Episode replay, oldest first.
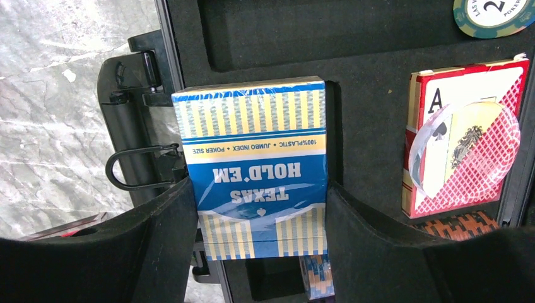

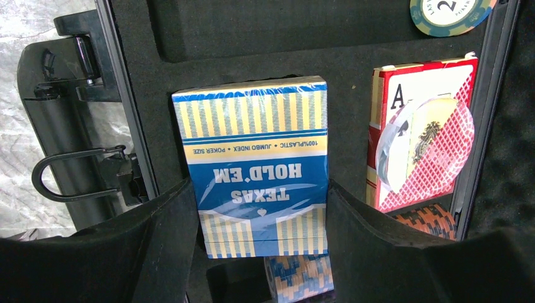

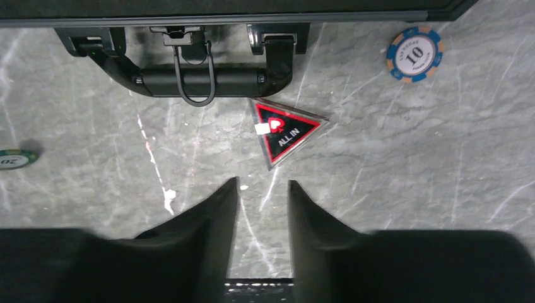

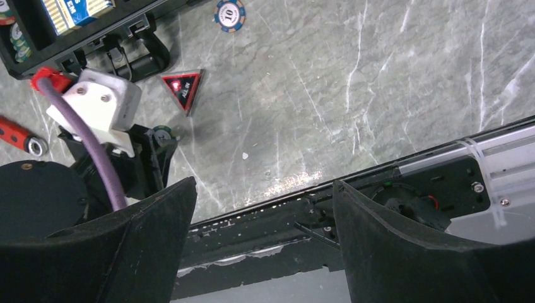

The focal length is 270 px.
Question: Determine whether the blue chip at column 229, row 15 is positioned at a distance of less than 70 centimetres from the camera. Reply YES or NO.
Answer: YES

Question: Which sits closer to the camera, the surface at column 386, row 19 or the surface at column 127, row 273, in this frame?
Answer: the surface at column 127, row 273

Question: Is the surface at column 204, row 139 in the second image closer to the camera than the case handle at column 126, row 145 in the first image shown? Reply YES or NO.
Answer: YES

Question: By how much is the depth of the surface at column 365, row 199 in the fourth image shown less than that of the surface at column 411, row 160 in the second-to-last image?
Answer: 13.2 centimetres

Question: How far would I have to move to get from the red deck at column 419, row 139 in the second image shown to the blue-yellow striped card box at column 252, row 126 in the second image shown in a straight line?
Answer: 10.1 centimetres

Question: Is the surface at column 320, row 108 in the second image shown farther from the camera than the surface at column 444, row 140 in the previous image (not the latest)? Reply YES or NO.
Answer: NO

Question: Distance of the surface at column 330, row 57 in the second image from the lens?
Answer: 13.7 centimetres

